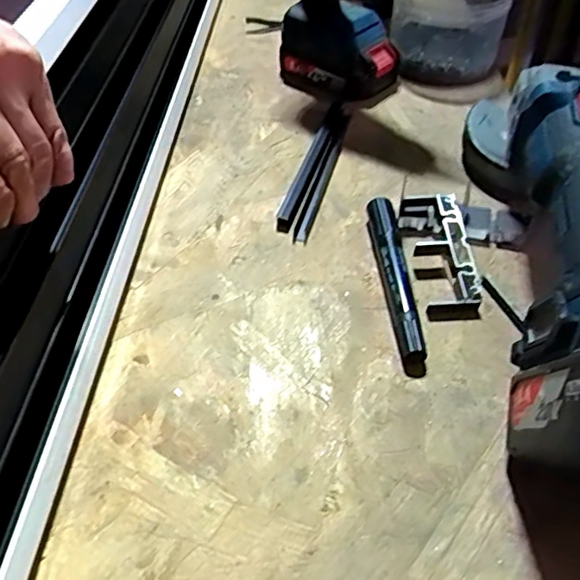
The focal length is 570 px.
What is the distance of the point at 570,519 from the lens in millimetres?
283

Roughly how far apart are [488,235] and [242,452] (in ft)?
0.79

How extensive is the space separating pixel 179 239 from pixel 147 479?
187mm

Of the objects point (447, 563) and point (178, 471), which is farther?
point (178, 471)

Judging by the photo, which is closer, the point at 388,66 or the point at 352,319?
the point at 352,319

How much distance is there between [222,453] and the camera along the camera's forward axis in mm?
312

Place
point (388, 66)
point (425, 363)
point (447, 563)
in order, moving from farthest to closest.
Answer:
point (388, 66)
point (425, 363)
point (447, 563)

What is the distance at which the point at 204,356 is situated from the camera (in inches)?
13.96

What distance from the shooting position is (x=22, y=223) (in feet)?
0.96

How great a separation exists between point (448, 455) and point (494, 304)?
0.12 meters

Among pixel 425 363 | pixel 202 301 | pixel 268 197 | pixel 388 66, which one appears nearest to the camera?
pixel 425 363

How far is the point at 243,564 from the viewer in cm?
27.2

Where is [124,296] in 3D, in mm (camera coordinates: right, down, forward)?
(-111, 4, 385)

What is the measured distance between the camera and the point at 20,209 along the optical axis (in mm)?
283

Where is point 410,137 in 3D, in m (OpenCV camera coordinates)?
(0.111, -0.141, 0.530)

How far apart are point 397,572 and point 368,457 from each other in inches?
2.29

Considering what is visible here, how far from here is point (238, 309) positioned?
380 mm

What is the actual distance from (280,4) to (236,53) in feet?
0.43

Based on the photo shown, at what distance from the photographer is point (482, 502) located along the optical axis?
0.29 meters

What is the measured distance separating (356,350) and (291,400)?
53 mm

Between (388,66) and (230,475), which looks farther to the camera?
(388,66)

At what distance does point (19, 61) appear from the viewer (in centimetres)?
26.9

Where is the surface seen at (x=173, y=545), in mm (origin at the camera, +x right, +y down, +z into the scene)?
(-57, 125, 279)
